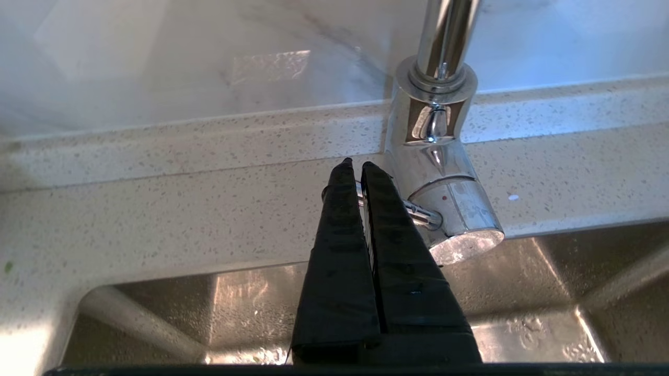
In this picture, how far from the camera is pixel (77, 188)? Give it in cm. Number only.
24.3
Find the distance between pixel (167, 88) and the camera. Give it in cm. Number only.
22.1
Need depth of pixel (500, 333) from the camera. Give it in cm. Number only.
37.2
